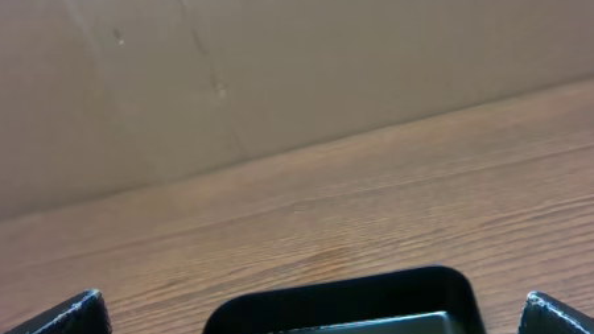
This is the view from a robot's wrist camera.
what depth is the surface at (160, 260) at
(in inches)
18.9 inches
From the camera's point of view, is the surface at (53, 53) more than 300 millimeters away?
yes
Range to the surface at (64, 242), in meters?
0.597 meters
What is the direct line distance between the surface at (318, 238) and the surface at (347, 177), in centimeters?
11.4 centimeters
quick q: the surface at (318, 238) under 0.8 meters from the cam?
yes
